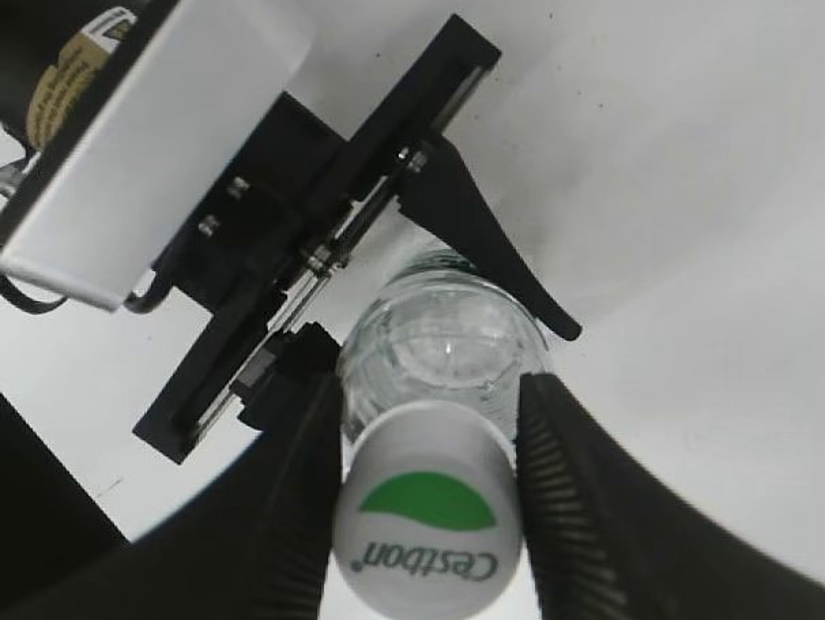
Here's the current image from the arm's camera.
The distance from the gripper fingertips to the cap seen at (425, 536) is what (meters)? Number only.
0.020

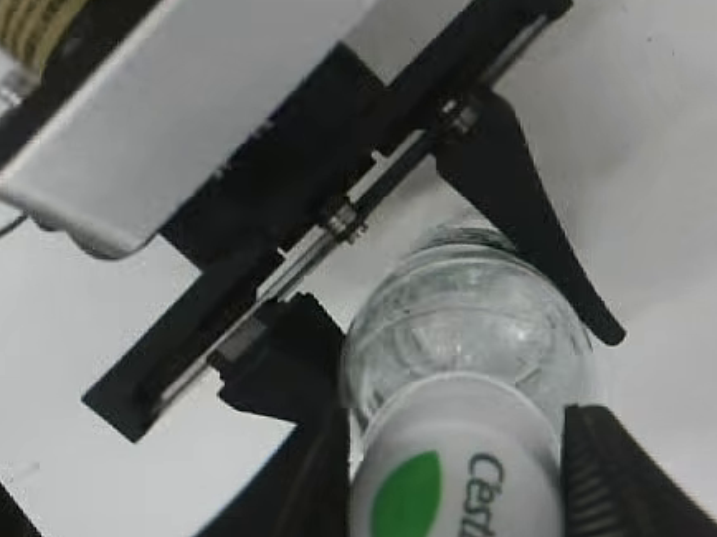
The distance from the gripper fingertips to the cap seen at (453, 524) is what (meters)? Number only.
0.009

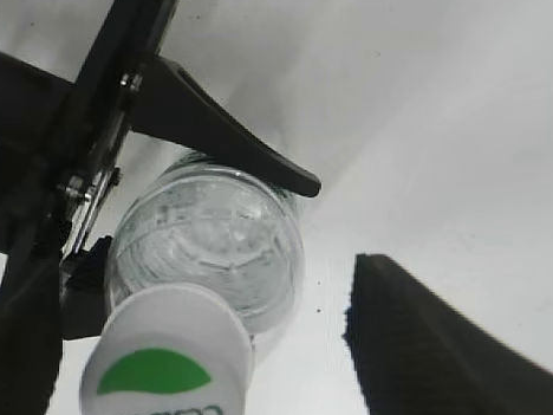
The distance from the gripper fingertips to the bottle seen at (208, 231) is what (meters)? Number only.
0.054

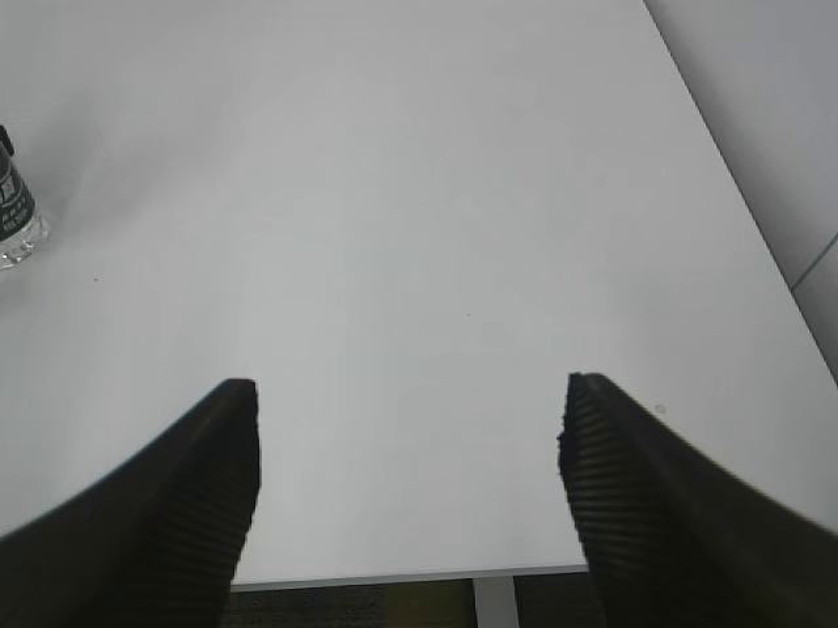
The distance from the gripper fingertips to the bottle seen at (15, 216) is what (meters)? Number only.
0.404

